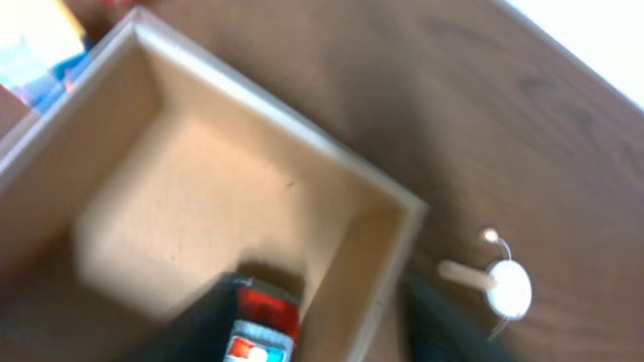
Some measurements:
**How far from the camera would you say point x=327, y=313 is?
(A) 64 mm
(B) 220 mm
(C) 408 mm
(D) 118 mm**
(B)

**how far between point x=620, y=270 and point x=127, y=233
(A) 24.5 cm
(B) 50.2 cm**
(B)

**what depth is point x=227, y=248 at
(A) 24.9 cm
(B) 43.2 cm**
(A)

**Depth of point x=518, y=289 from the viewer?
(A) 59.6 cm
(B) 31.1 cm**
(B)

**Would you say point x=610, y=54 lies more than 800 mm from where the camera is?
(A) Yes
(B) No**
(B)

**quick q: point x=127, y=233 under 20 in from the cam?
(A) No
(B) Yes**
(B)

